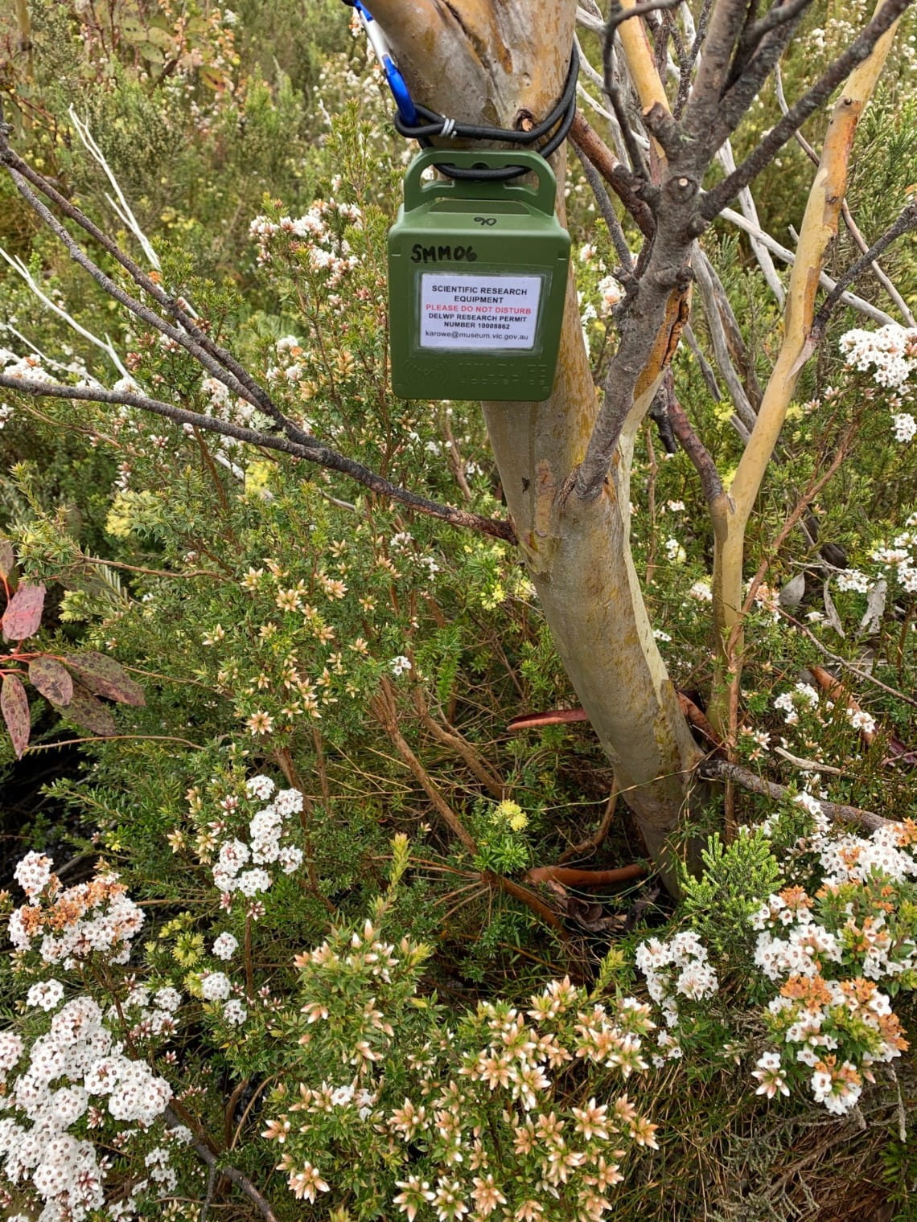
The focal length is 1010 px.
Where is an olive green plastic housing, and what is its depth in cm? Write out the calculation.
Position in the image: (477, 281)
Endpoints: (470, 396), (484, 152)
Size in the image = sqrt((484 - 470)**2 + (396 - 152)**2) = 244 px
Real size ~ 14.6 cm
Distance from the camera = focal length * real size / size in the image = 1010 * 14.6 / 244 = 60.4 cm
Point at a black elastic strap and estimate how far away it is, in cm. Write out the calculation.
Position in the image: (503, 134)
Endpoints: (401, 134), (575, 115)
Size in the image = sqrt((575 - 401)**2 + (134 - 115)**2) = 175 px
Real size ~ 10.2 cm
Distance from the camera = focal length * real size / size in the image = 1010 * 10.2 / 175 = 58.9 cm
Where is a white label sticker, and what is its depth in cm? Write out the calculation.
Position in the image: (479, 310)
Endpoints: (421, 310), (537, 310)
Size in the image = 537 - 421 = 116 px
Real size ~ 7.0 cm
Distance from the camera = focal length * real size / size in the image = 1010 * 7.0 / 116 = 60.9 cm
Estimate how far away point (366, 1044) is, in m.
0.671
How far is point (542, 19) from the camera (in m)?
0.590
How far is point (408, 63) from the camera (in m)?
0.565
